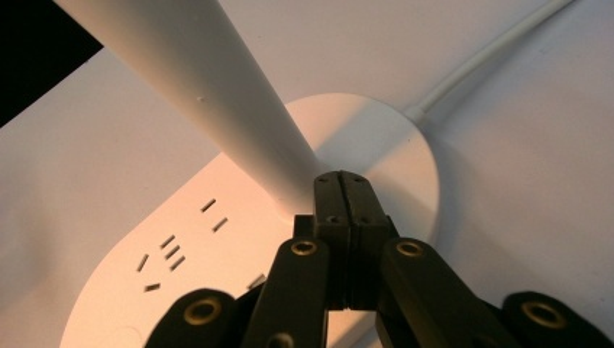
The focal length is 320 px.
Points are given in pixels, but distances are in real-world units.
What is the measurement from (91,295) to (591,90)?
0.789 ft

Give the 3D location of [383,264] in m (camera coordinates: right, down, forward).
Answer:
(0.016, 0.019, 0.067)

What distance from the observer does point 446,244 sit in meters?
0.129

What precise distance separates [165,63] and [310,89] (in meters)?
0.145

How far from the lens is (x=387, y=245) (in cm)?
6.8

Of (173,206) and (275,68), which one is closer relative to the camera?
(173,206)

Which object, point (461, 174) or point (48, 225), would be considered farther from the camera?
point (48, 225)

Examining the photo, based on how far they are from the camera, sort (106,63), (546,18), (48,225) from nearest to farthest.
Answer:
(546,18)
(48,225)
(106,63)

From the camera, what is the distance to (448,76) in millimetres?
155

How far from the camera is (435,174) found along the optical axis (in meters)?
0.113

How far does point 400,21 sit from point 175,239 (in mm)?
180

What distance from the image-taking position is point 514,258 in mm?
118

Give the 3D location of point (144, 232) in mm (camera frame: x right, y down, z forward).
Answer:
(-77, 28, 149)

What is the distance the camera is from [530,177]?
12.9 centimetres

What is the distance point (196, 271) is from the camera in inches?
5.06

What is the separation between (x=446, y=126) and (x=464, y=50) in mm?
50

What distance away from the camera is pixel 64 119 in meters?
0.289

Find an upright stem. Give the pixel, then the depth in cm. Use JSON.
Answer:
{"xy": [217, 93], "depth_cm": 6.8}
